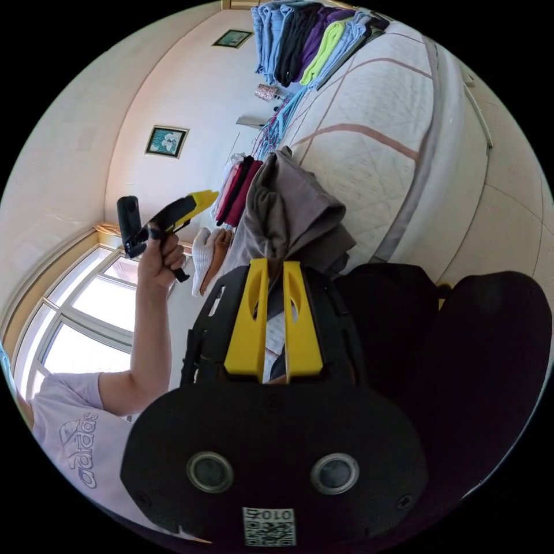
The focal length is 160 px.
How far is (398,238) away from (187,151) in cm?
254.0

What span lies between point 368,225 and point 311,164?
119mm

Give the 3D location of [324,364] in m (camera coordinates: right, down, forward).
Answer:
(0.020, 0.034, 0.062)

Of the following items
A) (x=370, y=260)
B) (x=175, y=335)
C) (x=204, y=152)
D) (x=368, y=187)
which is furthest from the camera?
(x=204, y=152)

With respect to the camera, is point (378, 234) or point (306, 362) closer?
point (306, 362)

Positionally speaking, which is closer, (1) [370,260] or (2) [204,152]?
(1) [370,260]

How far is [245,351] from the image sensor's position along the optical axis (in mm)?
66

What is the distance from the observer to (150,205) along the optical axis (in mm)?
1816

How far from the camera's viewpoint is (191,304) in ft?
4.99

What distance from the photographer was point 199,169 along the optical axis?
1.73 meters

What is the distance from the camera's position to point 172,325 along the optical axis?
128.5 cm

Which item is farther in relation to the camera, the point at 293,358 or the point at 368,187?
the point at 368,187

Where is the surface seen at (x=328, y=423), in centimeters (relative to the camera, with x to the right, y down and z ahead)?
(1.7, 4.5, 3.9)

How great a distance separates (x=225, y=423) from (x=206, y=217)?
8.370 ft

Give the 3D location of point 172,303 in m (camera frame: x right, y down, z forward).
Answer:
(-1.085, 0.217, 1.465)

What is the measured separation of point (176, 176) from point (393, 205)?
258.8 cm

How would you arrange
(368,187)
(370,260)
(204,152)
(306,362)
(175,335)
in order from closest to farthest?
(306,362) < (368,187) < (370,260) < (175,335) < (204,152)

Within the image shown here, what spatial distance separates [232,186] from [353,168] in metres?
0.56

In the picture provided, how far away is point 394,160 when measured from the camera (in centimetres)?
12.1

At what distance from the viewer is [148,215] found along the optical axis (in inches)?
74.43

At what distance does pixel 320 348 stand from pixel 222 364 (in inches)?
1.70

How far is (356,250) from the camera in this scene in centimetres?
18.2

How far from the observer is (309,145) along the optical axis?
0.21 meters
